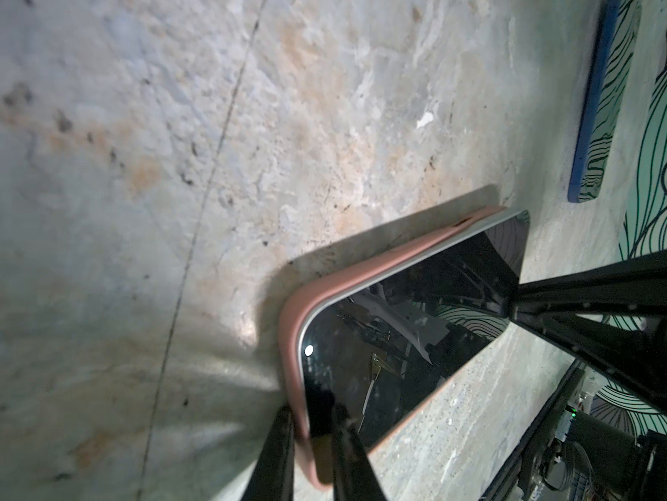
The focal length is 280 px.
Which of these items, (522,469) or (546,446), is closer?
(522,469)

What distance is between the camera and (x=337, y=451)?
0.236ft

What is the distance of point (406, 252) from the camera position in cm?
10.4

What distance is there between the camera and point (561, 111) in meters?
0.215

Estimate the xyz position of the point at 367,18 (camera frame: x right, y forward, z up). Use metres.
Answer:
(0.010, 0.091, 0.068)

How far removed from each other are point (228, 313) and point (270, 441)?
0.112 feet

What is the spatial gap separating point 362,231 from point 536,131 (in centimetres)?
16.2

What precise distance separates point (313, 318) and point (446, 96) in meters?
0.105

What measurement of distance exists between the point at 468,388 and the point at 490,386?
1.59 inches

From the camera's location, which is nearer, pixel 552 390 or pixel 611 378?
pixel 611 378

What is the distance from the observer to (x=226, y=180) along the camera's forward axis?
69 mm

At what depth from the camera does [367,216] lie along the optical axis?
10.5cm

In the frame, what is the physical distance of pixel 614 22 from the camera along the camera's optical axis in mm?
228

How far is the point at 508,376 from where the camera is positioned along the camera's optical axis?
243 millimetres

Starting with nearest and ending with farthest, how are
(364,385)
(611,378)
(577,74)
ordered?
(364,385), (611,378), (577,74)

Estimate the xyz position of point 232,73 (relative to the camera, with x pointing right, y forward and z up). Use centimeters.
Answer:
(-2.5, 6.7, 4.0)

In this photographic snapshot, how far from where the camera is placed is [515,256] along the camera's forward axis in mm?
162
